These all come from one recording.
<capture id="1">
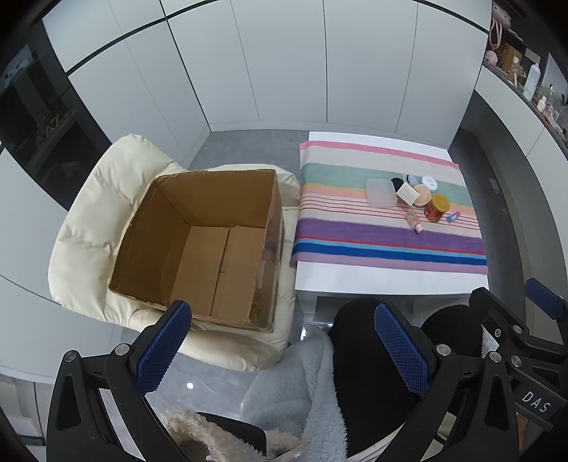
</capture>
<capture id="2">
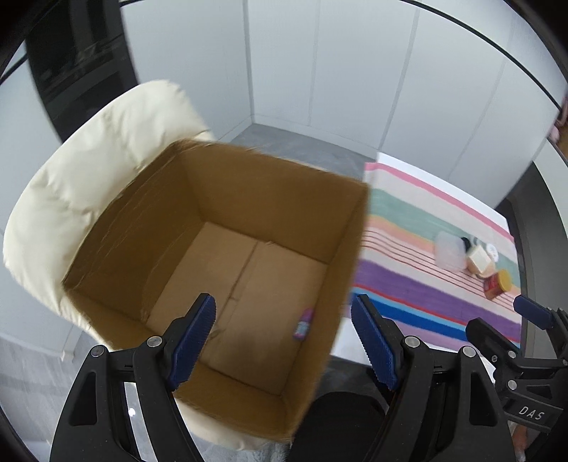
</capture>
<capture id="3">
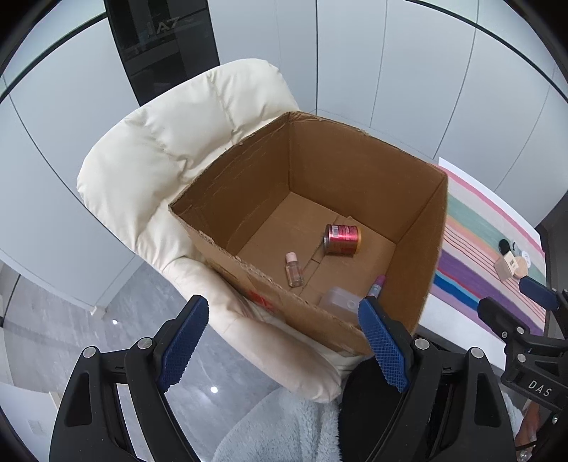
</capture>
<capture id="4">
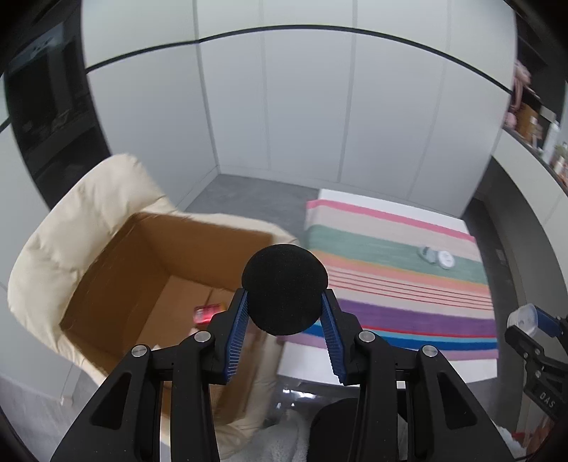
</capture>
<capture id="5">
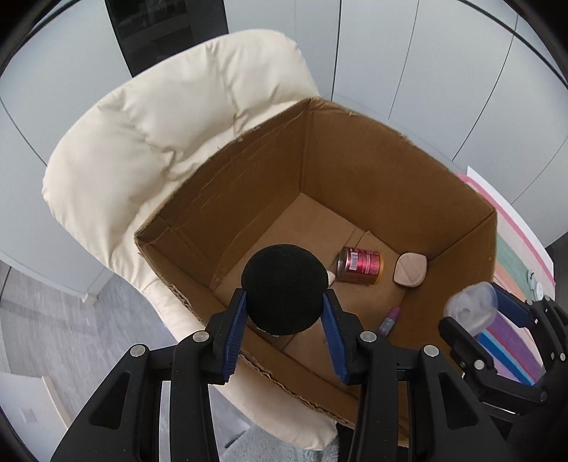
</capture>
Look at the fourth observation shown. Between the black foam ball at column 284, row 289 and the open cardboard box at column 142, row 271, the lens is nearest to the black foam ball.
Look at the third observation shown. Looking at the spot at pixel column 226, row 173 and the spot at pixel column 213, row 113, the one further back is the spot at pixel column 213, row 113.
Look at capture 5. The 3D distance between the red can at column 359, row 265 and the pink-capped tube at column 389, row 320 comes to 11.3cm.
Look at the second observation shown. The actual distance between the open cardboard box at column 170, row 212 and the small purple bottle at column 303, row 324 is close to 30.1cm.
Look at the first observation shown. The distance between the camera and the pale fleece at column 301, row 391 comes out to 31.6cm.
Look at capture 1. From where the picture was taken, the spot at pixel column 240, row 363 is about 34.7cm away.
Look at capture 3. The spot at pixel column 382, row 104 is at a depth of 103.6cm.
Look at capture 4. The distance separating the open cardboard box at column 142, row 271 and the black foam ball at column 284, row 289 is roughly 43.1cm.
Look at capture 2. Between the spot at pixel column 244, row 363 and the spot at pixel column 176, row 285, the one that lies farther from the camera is the spot at pixel column 176, row 285.
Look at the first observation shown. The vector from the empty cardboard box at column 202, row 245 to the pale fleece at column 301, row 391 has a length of 44.6cm.
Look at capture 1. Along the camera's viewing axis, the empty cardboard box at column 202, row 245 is 58.2cm out.
